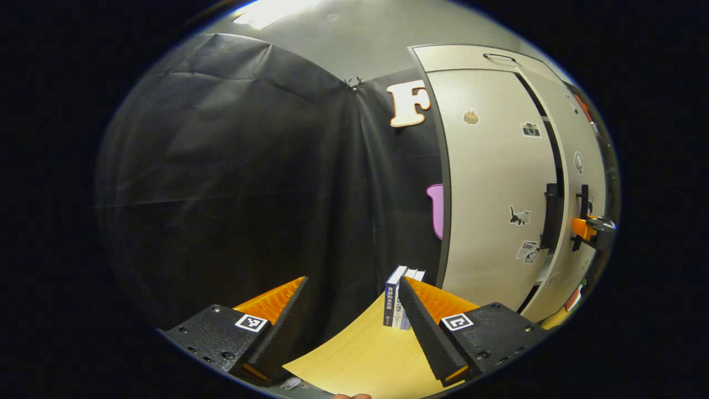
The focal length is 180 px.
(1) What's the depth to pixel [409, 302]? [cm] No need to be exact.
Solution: Somewhere near 11cm.
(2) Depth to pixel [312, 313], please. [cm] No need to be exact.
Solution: Around 57cm.
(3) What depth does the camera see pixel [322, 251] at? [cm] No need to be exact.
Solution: It's roughly 63cm from the lens.
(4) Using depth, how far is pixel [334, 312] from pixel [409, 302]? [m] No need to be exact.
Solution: Approximately 0.80m.
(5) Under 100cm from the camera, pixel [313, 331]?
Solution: yes
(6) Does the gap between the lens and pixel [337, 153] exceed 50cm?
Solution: yes
